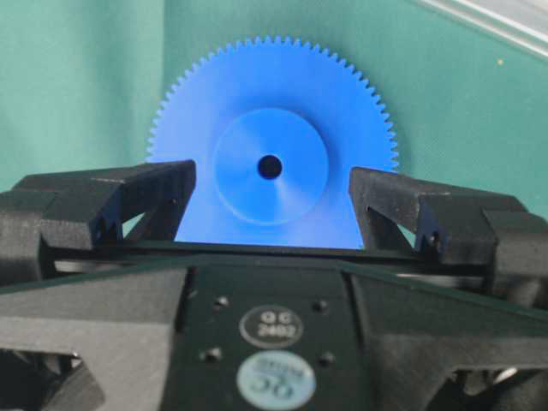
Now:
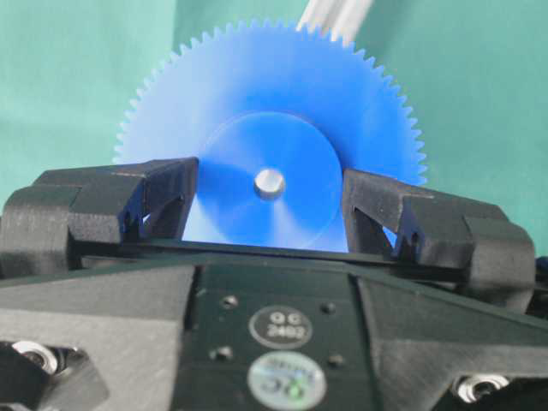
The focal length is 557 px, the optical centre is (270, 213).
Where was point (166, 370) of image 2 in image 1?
moved
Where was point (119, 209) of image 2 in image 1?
moved
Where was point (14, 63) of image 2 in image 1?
out of view
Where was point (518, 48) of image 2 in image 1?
out of view
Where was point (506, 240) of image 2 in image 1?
moved
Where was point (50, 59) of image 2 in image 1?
out of view
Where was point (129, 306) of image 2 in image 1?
moved
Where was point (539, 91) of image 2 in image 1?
out of view
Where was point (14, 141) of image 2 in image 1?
out of view
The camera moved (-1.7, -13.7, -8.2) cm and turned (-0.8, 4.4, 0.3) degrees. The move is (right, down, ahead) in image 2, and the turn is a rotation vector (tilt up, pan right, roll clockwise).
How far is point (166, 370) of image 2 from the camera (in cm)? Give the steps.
In image 1: it moved, so can't triangulate
Depth by eye ≈ 8.4 cm
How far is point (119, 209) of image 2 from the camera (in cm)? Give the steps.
In image 1: it moved, so can't triangulate
Depth by eye ≈ 11.6 cm
